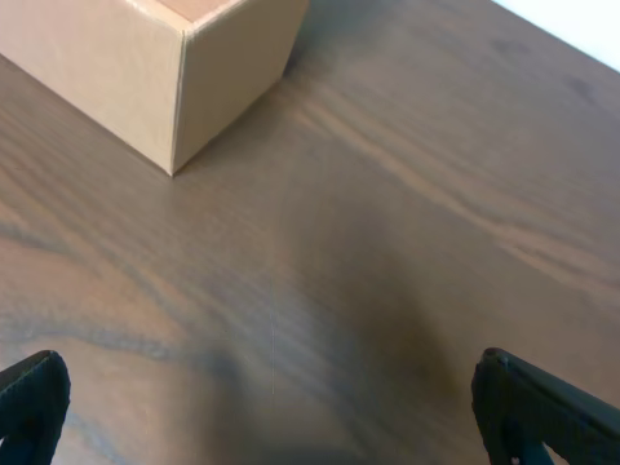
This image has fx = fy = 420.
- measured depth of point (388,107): 13.9 inches
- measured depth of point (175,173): 10.1 inches
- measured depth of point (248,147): 11.2 inches
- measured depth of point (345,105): 13.3 inches
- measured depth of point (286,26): 10.7 inches
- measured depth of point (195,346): 8.3 inches
